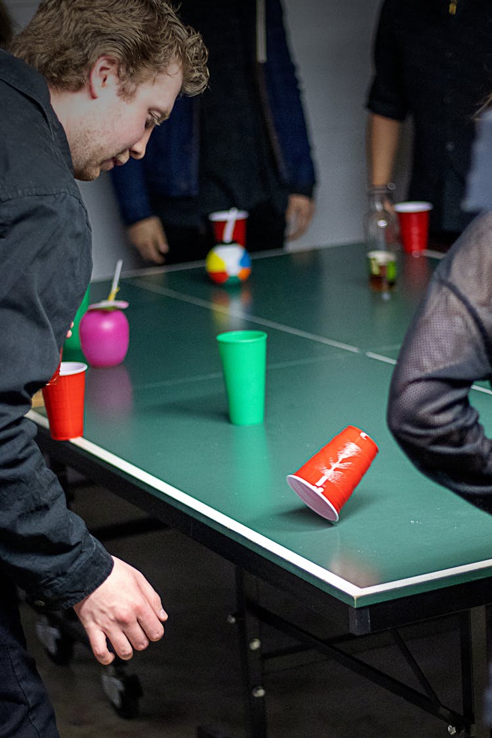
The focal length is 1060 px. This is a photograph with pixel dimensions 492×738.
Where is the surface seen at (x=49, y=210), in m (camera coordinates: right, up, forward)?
(-0.21, 0.17, 1.14)

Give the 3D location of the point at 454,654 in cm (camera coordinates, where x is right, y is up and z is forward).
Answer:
(51, -70, 258)

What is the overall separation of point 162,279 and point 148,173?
93 cm

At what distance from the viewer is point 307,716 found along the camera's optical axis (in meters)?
2.36

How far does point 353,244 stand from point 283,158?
0.79 m

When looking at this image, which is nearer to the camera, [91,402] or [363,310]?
[91,402]

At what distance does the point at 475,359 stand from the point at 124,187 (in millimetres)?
3179

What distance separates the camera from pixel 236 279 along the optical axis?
3.10 metres

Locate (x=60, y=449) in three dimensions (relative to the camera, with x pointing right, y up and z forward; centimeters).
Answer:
(-34, -15, 194)

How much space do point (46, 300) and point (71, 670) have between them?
175 centimetres

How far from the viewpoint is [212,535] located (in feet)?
4.92

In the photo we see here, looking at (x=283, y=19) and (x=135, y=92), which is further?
(x=283, y=19)

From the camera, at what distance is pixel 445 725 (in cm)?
226

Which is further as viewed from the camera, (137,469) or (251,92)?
(251,92)

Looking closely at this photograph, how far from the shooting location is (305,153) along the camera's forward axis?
427 cm

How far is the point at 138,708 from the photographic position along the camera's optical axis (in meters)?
2.44

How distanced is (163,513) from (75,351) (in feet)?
3.04

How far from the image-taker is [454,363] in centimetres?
98

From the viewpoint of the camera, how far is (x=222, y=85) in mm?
4172

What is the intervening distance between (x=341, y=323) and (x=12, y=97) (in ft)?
4.81

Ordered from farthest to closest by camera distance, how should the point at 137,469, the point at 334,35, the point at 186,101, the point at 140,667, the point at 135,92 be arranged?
the point at 334,35
the point at 186,101
the point at 140,667
the point at 137,469
the point at 135,92

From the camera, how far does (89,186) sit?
4.83 m

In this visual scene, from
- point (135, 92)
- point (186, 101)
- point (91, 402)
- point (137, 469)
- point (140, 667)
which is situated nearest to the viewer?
point (135, 92)
